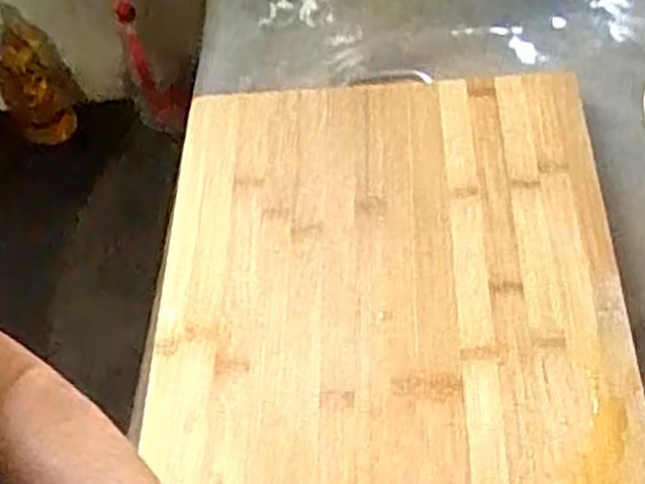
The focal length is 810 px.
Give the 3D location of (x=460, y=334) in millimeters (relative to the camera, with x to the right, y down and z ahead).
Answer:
(82, 55, 472)

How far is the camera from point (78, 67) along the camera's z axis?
1750mm

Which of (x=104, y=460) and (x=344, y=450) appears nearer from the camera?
(x=104, y=460)

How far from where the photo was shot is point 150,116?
1.774m

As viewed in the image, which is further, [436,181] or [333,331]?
[436,181]

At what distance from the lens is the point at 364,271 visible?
20.31 inches

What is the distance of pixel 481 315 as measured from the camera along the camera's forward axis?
0.481 metres

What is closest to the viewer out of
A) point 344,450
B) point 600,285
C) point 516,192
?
point 344,450

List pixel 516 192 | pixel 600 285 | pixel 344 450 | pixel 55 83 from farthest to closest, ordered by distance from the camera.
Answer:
pixel 55 83 → pixel 516 192 → pixel 600 285 → pixel 344 450

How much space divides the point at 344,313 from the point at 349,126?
15.9 cm

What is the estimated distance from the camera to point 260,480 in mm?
429

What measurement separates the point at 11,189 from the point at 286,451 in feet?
5.433

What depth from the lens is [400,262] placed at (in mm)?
516

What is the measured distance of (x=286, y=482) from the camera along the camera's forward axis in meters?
0.424

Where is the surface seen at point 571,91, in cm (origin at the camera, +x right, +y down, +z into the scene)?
(16.8, -10.1, 54.5)

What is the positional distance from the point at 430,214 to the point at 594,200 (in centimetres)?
11.0

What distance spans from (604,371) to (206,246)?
26.9cm

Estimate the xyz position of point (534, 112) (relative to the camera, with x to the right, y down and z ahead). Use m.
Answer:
(0.146, -0.089, 0.561)

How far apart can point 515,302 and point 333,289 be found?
4.46 inches

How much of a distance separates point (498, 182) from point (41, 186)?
155.1 cm

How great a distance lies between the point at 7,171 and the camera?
6.257 ft

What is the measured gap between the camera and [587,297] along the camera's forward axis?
47.6 cm

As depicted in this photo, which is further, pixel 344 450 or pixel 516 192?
pixel 516 192
